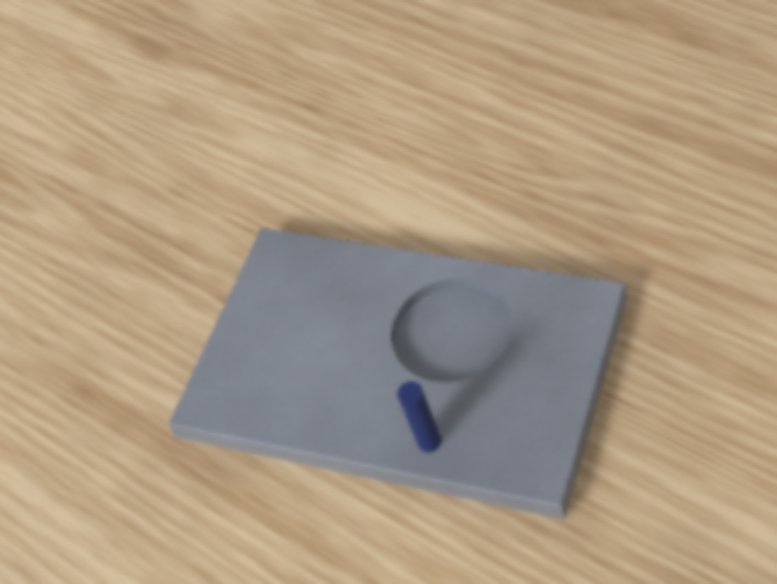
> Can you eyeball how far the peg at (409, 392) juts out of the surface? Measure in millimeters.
about 28 mm
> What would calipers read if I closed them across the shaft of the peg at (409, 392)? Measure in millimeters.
about 7 mm
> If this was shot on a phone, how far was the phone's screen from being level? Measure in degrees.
about 37°
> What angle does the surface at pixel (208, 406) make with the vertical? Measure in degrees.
about 90°
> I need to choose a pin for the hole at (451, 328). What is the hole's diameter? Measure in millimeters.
about 38 mm
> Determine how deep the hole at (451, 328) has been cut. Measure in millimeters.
about 5 mm
